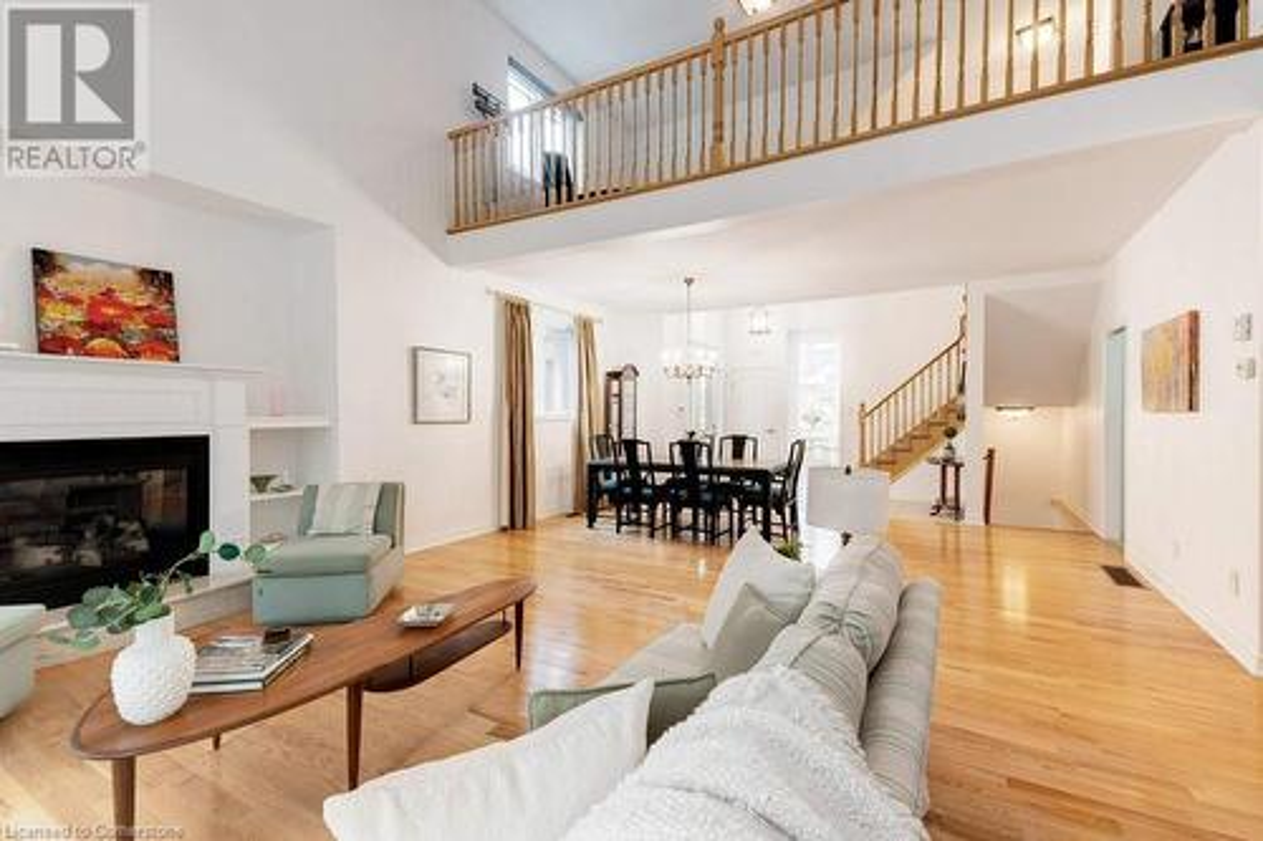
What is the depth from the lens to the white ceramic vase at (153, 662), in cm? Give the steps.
Edges: (154, 619), (154, 724)
Physical span across the line of sight: about 27.9 cm
Span in pixels = 724 - 619 = 105 px
Focal length: about 580 px
Depth = focal length * physical span / span in pixels = 580 * 27.9 / 105 = 154.1 cm
